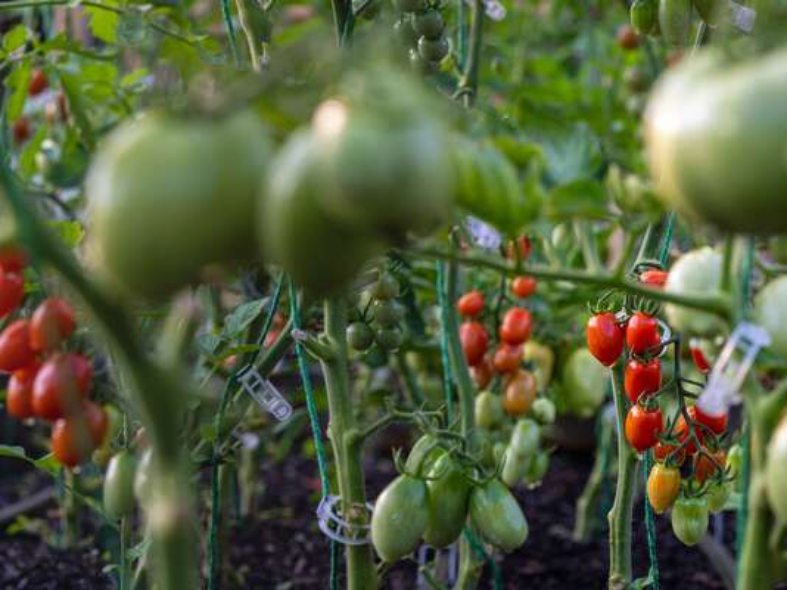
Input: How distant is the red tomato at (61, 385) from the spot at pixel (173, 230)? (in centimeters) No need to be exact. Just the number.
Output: 21
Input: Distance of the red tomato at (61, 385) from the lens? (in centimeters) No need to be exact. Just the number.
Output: 79
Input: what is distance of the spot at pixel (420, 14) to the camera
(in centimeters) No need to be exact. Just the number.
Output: 109
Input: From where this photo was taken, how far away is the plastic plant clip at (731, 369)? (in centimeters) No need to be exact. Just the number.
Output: 73
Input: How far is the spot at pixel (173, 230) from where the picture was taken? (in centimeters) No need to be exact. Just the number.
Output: 61
